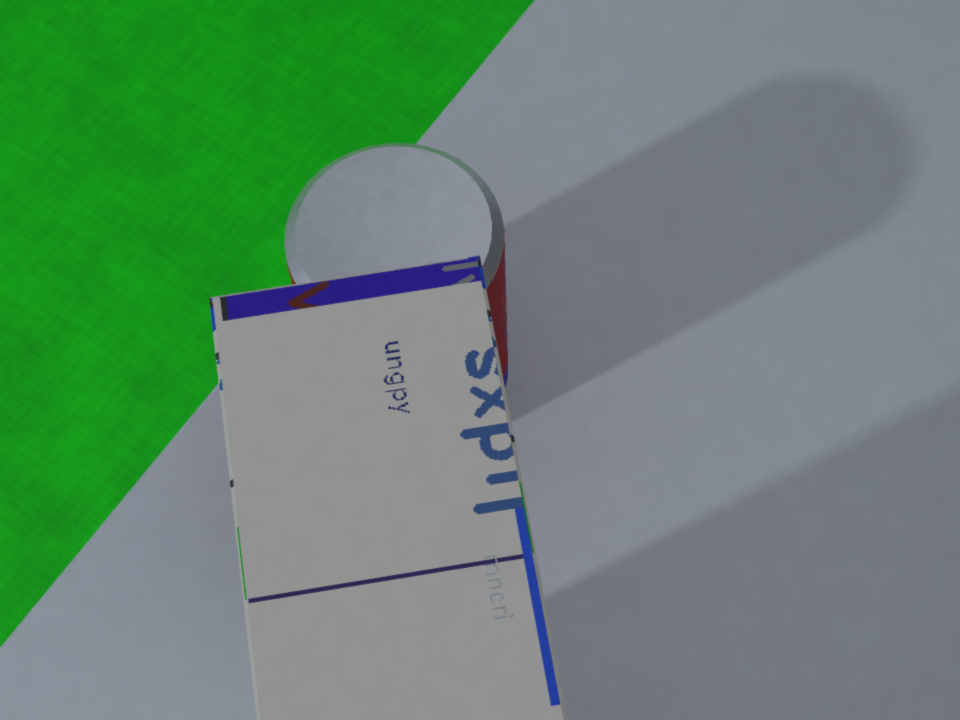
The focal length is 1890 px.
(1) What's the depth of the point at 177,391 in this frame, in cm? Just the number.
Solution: 151.2
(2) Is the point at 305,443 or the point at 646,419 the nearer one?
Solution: point at 305,443
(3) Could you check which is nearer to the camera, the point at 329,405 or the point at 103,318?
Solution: point at 329,405
